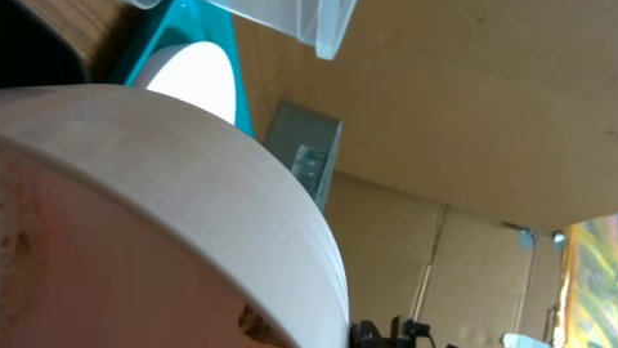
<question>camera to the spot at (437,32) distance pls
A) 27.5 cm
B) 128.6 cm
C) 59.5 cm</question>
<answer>C)</answer>
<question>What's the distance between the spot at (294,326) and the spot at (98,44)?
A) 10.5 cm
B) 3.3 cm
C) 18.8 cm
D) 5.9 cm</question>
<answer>C)</answer>
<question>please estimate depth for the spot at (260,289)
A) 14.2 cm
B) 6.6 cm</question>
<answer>B)</answer>
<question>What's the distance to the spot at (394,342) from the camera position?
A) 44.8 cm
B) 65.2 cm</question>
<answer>B)</answer>
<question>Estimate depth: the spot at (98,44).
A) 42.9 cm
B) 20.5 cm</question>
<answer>B)</answer>
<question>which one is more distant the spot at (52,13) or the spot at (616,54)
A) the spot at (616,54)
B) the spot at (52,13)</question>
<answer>A)</answer>
